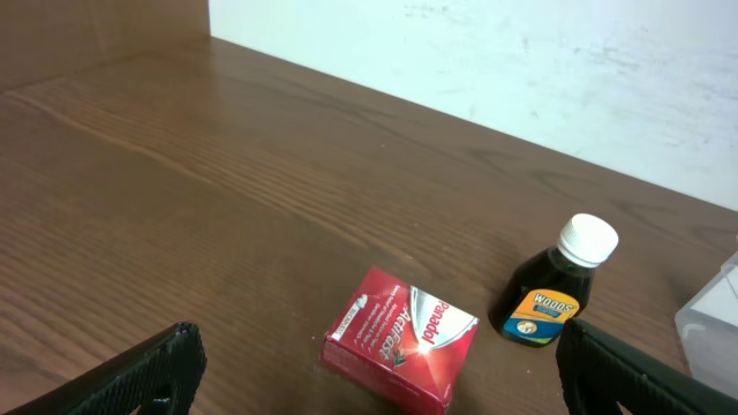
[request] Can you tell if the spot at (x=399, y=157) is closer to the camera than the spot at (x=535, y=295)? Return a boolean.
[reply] false
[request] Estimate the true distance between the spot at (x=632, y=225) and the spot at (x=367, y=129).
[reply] 36cm
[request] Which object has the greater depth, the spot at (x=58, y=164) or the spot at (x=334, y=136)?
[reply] the spot at (x=334, y=136)
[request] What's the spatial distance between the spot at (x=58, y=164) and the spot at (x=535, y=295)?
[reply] 44cm
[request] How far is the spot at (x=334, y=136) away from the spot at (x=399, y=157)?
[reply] 9cm
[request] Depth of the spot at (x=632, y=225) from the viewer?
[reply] 46cm
